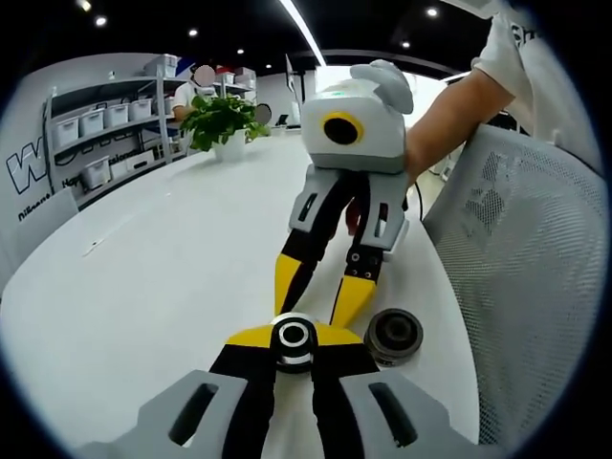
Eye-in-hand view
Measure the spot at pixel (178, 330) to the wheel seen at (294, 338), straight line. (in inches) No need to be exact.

Roughly 4 in

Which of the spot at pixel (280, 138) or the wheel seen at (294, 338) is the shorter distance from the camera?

The wheel seen at (294, 338)

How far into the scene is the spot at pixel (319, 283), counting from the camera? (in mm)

Roughly 187 mm

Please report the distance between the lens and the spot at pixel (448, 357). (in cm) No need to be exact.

Roughly 10 cm

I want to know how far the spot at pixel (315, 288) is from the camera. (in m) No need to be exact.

Roughly 0.18 m

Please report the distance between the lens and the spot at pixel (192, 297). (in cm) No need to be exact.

Roughly 17 cm

